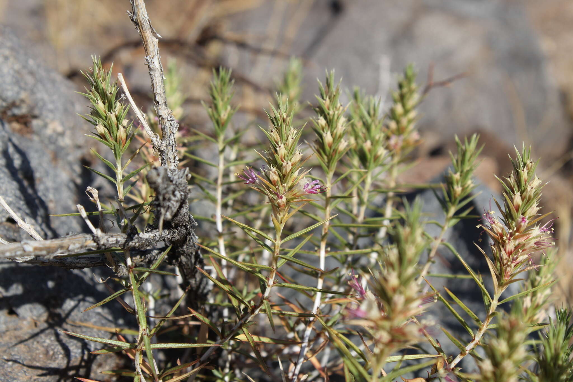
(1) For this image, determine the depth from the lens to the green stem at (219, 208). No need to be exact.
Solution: Around 20cm
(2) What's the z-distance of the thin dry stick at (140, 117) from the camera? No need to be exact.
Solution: Around 14cm
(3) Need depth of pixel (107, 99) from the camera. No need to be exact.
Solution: Around 15cm
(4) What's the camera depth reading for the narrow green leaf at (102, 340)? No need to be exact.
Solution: Around 15cm
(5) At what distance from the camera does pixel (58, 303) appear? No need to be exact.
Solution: Around 20cm
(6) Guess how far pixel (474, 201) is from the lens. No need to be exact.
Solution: Around 26cm
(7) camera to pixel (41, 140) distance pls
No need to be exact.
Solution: Around 23cm
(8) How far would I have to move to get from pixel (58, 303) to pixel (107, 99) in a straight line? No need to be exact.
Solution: Around 10cm
